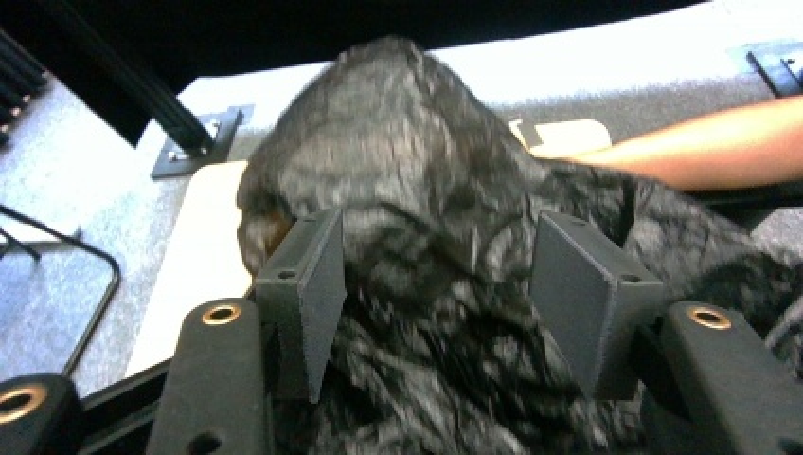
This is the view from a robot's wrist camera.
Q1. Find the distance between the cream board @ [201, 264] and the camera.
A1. 21.4 in

